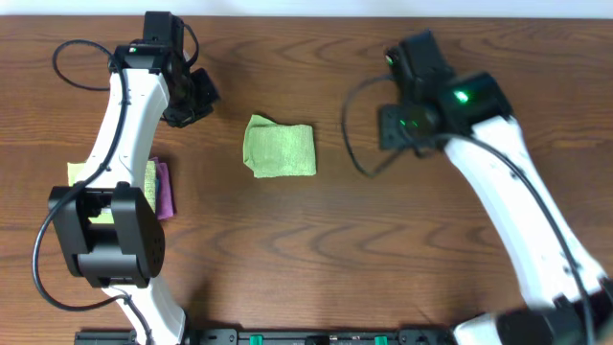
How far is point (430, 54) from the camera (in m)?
0.52
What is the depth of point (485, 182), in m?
0.45
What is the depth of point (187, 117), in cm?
75.3
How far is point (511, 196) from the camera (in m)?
0.43
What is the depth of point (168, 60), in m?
0.59
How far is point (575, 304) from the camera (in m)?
0.45
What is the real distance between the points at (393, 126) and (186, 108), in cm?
34.1
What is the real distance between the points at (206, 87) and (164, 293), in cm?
34.4
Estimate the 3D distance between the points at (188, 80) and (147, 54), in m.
0.13
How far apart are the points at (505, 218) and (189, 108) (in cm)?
51.7
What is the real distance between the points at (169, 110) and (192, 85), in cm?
7.4
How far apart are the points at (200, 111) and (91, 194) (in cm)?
33.4
